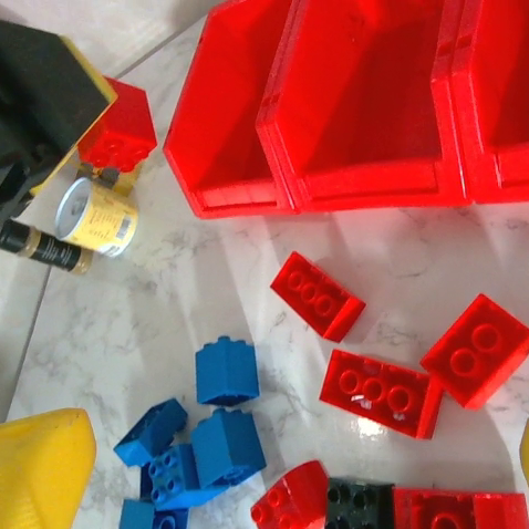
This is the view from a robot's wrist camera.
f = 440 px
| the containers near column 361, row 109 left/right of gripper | Right. |
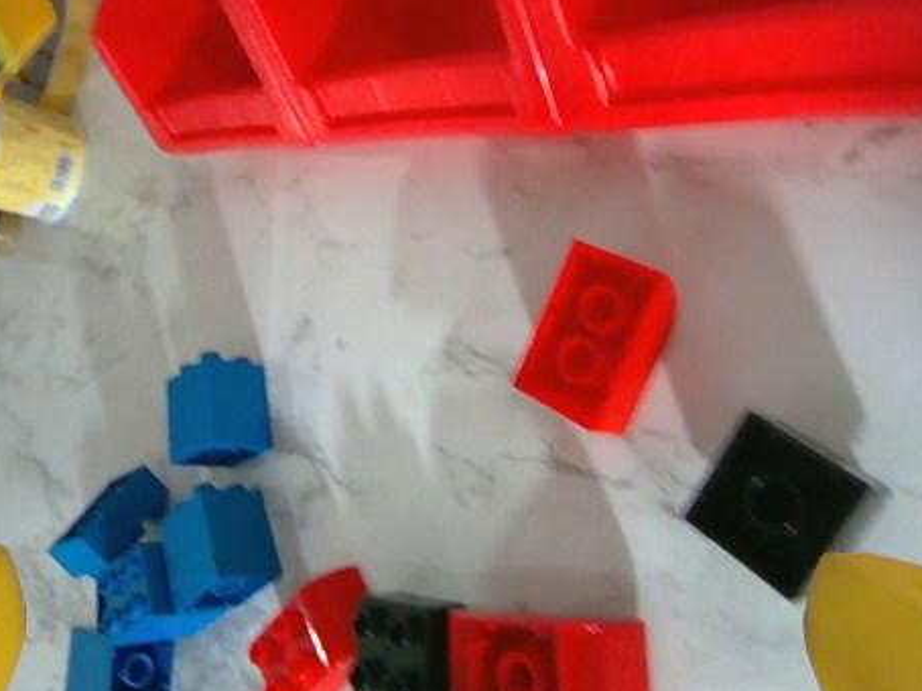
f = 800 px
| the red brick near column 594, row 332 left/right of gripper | Right. |
